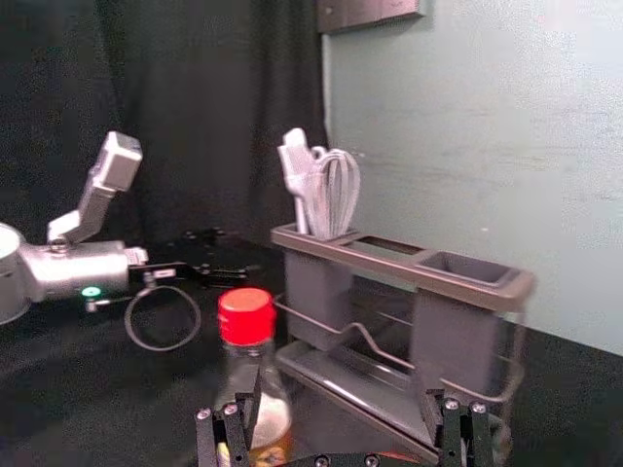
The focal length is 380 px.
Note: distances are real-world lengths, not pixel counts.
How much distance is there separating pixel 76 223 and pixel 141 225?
0.483 m

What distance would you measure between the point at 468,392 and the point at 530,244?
57.9 cm

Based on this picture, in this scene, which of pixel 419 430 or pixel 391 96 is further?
pixel 391 96

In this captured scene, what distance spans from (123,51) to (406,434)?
787 millimetres

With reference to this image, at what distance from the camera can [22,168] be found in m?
0.677

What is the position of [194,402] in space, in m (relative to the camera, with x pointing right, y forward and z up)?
(-0.117, 0.382, -0.168)

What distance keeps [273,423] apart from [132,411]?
22.4cm

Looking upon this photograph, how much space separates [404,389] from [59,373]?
1.249ft

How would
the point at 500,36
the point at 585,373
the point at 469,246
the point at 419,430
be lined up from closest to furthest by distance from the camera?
the point at 419,430 < the point at 585,373 < the point at 500,36 < the point at 469,246

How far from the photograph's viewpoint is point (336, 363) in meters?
0.431

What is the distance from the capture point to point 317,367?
42.3 cm

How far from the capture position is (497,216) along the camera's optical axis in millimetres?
780

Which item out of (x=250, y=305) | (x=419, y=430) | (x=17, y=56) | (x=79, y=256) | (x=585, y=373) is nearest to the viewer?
(x=250, y=305)

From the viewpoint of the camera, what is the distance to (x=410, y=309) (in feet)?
1.834

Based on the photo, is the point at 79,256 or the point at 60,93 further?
the point at 60,93

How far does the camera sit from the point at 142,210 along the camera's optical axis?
82.5cm

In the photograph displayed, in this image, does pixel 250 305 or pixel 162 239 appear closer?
pixel 250 305

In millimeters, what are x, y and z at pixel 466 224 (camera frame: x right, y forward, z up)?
(337, 826, 22)

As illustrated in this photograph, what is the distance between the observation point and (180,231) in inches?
34.77

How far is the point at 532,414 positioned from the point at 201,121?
78.6 centimetres

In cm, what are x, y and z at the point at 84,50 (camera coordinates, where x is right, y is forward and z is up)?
(-40.3, 67.5, 32.8)

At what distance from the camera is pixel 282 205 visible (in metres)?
1.011

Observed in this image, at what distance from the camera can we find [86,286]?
0.387 metres
